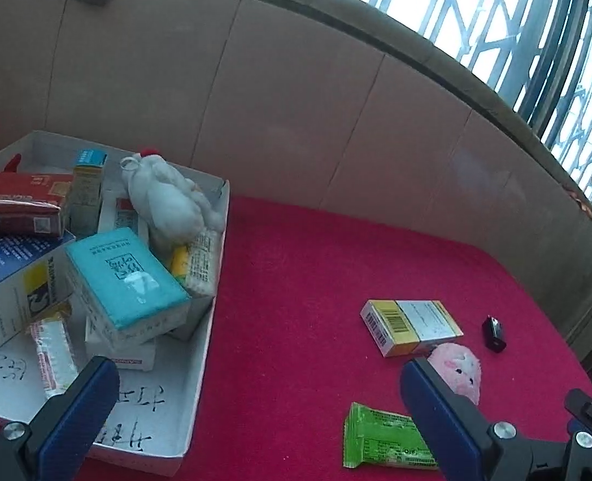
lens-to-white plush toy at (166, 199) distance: 22 centimeters
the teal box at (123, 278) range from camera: 17 centimeters
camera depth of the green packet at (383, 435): 20 centimeters
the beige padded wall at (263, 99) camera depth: 39 centimeters
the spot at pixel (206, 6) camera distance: 30 centimeters
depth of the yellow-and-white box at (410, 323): 31 centimeters
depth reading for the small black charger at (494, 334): 37 centimeters
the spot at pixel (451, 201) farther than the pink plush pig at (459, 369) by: 33 centimeters
